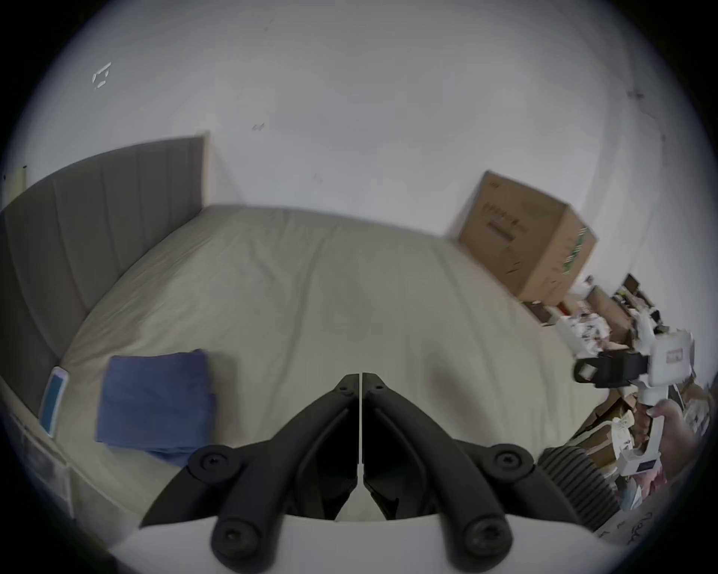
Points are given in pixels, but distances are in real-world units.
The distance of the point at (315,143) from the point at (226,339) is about 0.926 meters.
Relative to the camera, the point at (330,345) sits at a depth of 0.405 meters.
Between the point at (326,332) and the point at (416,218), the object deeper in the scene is the point at (416,218).
